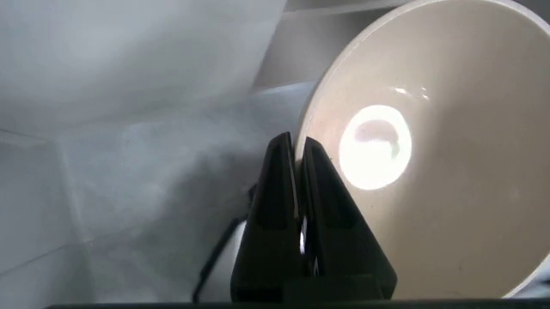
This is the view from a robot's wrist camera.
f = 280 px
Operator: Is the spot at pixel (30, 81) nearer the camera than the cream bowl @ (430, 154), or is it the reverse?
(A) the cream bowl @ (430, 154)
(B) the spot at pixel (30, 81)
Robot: A
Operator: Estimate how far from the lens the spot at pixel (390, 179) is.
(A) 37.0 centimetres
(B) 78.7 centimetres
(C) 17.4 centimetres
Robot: C
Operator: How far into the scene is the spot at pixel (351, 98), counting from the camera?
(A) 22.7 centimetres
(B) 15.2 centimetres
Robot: B
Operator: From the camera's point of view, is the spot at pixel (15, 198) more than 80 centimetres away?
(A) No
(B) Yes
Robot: A
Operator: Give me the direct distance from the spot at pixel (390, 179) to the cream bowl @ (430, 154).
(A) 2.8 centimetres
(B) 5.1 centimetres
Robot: A
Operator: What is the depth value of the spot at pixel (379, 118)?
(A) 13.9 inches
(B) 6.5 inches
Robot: B
